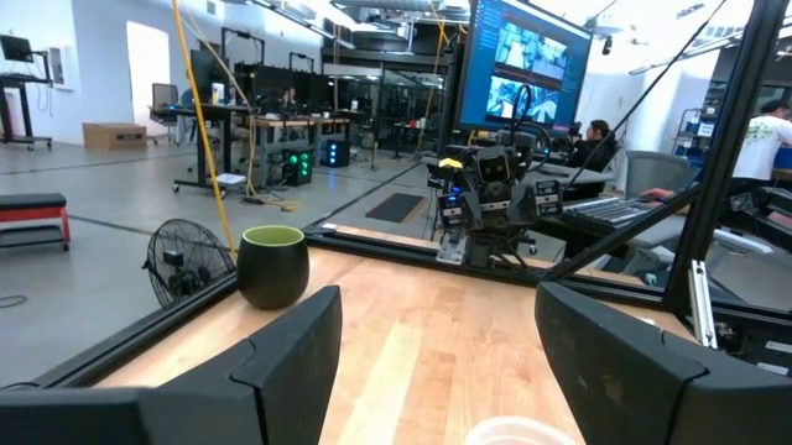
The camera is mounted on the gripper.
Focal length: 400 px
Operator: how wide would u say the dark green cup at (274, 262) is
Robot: 9.7 centimeters.
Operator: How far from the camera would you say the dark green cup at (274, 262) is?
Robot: 53.7 centimeters.
